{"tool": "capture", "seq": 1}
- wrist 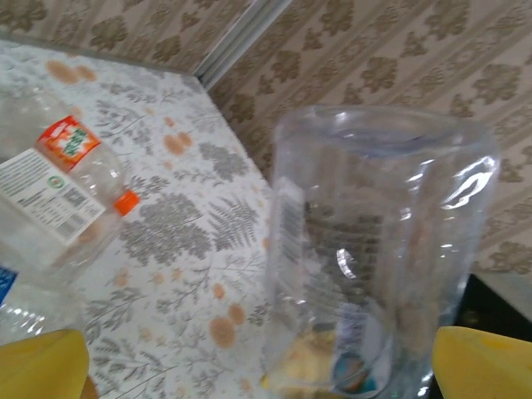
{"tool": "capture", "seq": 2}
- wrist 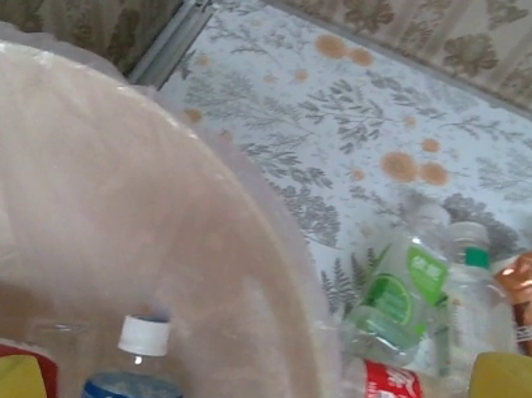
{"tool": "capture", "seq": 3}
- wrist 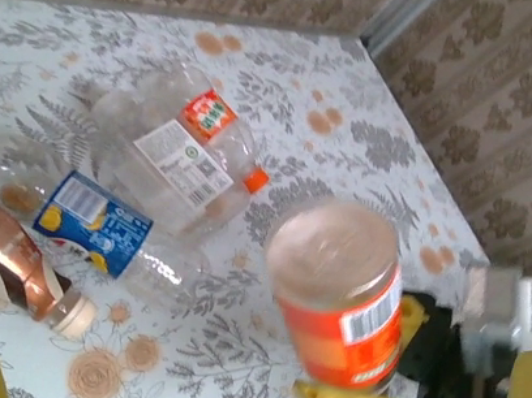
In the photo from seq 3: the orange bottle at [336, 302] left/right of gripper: right
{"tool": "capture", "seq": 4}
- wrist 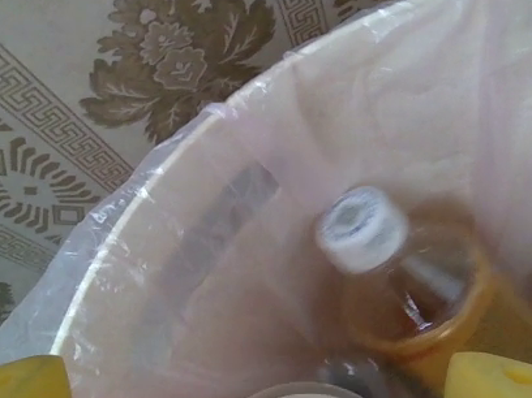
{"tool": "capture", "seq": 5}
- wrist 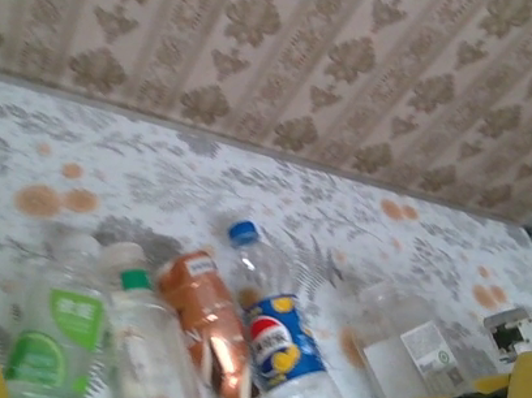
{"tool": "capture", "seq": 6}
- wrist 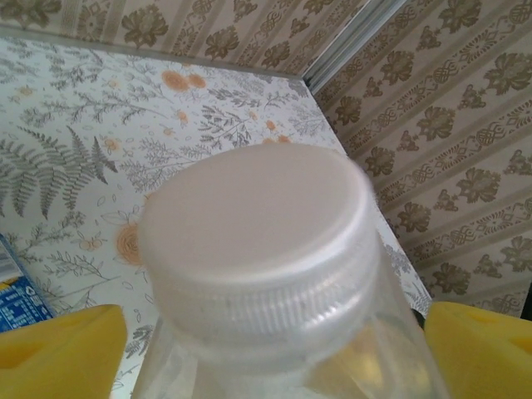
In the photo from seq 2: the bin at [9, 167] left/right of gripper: left
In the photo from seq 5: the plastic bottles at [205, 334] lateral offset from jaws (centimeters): left: 3.8
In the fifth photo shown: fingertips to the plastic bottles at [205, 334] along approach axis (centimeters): 26.2
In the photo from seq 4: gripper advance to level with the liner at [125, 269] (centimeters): 4.4
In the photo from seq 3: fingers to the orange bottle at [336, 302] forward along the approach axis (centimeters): 9.6
